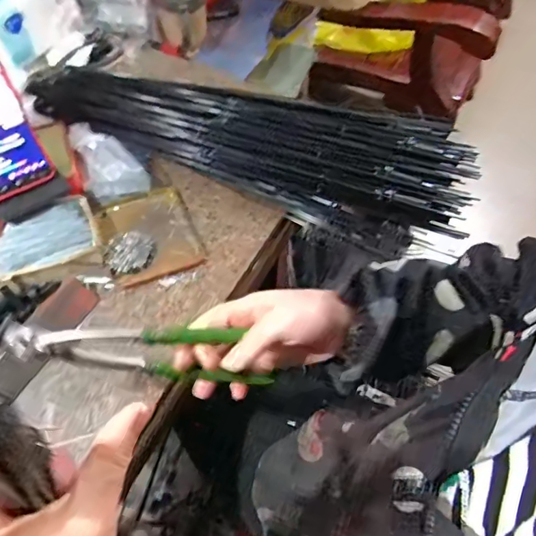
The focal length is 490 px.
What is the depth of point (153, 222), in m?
0.56
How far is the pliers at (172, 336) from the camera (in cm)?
36.3
